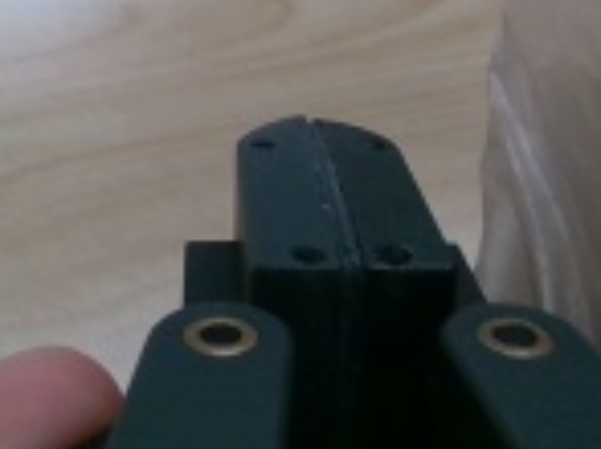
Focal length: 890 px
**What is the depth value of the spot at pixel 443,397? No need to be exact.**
around 8 cm

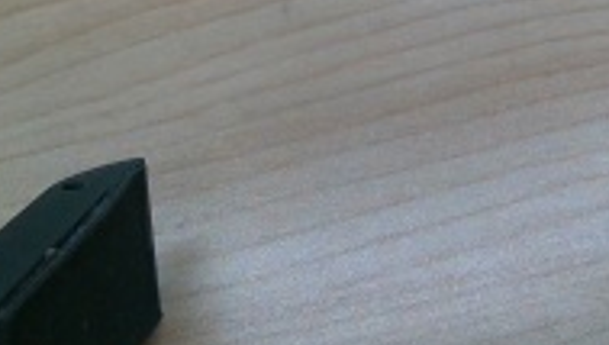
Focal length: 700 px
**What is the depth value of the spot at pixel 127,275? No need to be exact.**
around 9 cm

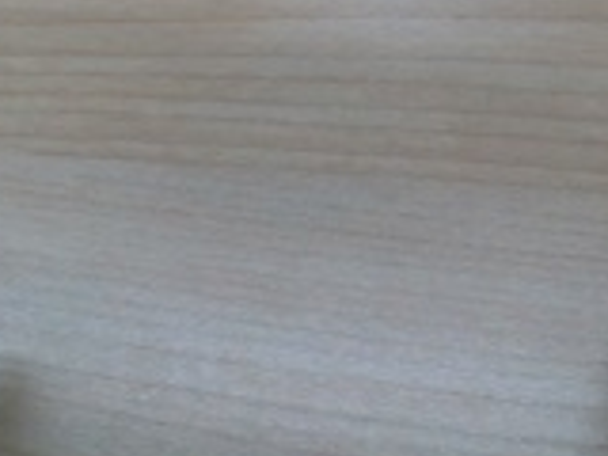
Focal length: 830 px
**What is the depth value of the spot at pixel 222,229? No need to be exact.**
around 11 cm

